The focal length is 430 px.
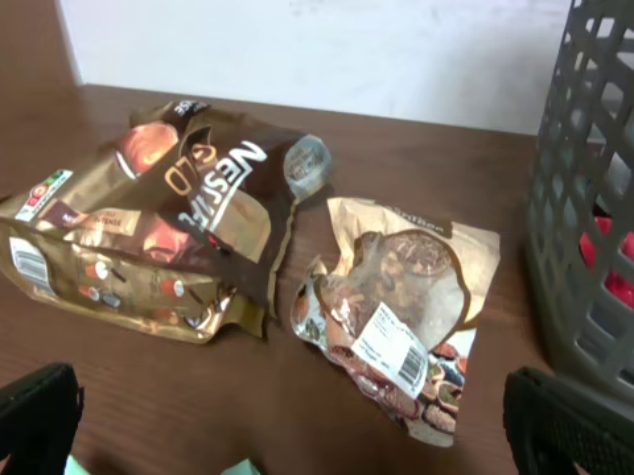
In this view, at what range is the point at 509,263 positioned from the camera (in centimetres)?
37.0

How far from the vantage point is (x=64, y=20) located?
24.17 inches

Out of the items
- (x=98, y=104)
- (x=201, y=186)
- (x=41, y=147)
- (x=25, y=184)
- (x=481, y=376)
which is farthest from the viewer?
(x=98, y=104)

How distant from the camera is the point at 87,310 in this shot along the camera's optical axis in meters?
0.302

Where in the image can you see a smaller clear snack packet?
[395, 310]

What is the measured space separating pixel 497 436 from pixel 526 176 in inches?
12.72

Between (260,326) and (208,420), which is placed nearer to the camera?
(208,420)

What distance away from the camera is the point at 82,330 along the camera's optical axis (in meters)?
0.296

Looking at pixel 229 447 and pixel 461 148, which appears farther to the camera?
pixel 461 148

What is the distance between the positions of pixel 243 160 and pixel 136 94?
15.55 inches

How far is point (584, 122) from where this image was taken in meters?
0.253

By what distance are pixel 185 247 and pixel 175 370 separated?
0.082 metres

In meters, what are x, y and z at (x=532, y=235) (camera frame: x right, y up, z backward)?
(0.171, 0.002, -0.349)

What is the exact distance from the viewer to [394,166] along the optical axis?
491 mm

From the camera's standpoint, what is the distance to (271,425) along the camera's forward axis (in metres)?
0.250

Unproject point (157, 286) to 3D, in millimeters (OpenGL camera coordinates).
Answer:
(-102, -32, -269)

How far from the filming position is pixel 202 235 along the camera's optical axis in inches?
11.24

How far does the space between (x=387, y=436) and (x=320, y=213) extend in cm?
22.1
